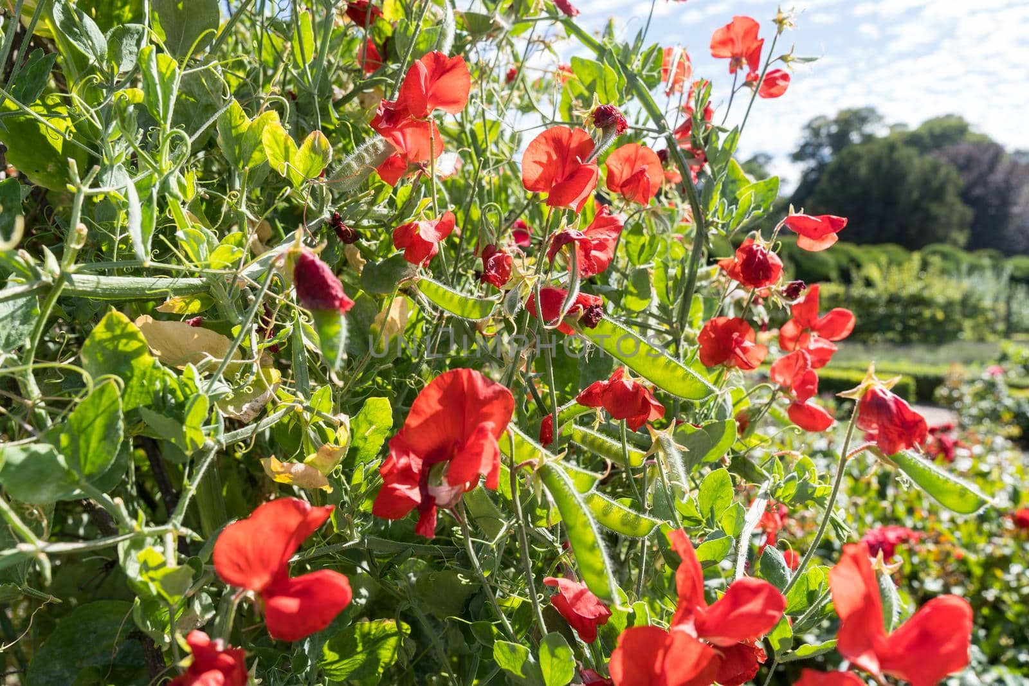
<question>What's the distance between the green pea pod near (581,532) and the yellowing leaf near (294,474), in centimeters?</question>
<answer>10.9 centimeters.</answer>
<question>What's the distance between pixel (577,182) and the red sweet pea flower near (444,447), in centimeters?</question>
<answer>12.5 centimeters.</answer>
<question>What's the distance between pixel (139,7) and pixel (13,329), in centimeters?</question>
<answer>19.6 centimeters.</answer>
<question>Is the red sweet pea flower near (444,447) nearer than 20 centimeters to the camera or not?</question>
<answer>No.</answer>
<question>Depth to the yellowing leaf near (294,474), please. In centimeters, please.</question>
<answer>34.4 centimeters.</answer>
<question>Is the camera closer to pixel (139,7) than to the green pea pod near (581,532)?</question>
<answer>No.</answer>
